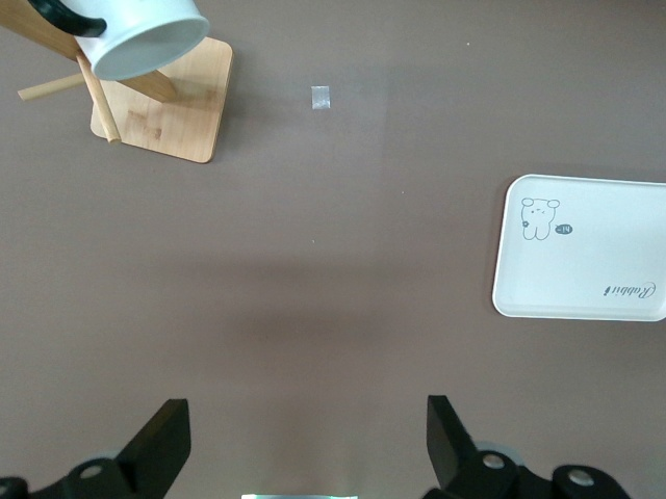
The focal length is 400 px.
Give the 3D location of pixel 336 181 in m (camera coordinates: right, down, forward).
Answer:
(0.000, -0.104, 0.575)

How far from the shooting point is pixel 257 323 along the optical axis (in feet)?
1.99

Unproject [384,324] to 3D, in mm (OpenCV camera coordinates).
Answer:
(74, 109, 621)

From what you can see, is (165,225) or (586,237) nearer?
(165,225)

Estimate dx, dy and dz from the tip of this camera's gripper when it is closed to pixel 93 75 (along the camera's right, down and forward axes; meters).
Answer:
(-0.184, -0.205, 0.154)

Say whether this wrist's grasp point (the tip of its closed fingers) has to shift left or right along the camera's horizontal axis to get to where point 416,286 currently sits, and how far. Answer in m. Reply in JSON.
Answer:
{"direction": "right", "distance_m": 0.132}

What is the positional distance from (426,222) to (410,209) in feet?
0.10

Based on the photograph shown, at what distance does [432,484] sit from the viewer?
2.247 feet

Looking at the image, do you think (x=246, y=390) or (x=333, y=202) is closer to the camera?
(x=333, y=202)

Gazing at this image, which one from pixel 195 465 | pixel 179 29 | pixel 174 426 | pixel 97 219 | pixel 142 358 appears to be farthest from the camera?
pixel 195 465

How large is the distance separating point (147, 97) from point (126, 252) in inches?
8.47

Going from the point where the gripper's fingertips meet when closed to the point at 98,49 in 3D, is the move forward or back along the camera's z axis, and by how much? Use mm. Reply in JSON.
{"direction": "forward", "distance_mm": 107}

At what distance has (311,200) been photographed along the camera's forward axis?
1.894 ft

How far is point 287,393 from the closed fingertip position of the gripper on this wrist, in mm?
498

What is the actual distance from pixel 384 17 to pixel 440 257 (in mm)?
343

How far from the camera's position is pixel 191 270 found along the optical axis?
58.4 cm

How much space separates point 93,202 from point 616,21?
771 mm

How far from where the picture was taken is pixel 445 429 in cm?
12.3

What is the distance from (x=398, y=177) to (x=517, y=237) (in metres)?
0.21

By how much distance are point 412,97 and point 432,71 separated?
0.04m

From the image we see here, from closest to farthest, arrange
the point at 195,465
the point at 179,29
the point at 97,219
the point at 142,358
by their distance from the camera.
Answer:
1. the point at 179,29
2. the point at 97,219
3. the point at 142,358
4. the point at 195,465

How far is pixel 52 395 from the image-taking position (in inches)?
23.88

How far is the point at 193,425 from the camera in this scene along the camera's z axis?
2.074 feet

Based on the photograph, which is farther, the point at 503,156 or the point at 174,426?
the point at 503,156

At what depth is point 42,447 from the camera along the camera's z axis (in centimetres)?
62.2

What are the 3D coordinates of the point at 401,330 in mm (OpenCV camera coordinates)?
(100, 118, 625)

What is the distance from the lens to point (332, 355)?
62.5cm
